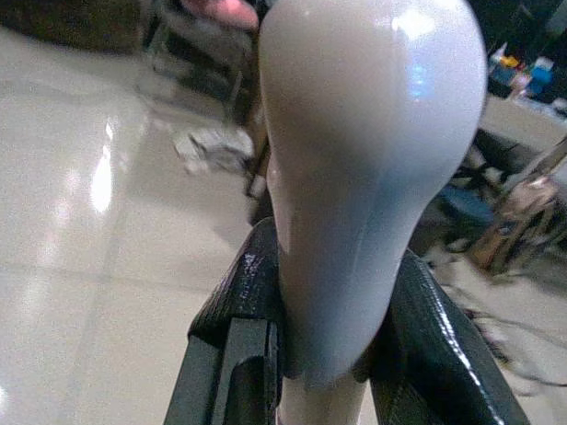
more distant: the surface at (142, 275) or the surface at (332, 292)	the surface at (142, 275)
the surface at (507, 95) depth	1158 mm
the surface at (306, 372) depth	70 mm
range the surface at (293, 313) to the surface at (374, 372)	21 mm
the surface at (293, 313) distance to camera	64 mm
